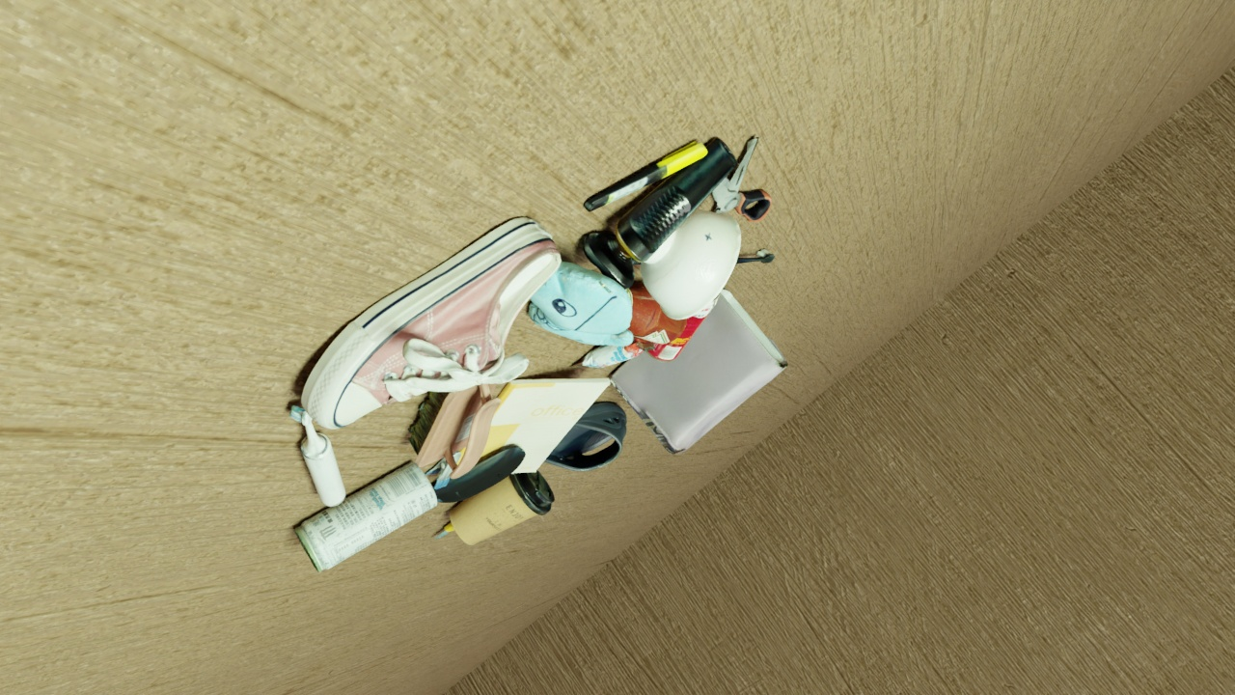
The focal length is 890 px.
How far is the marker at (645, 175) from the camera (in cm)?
77.1
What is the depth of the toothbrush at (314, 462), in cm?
80.9
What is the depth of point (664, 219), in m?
0.783
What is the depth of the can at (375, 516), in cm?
97.6
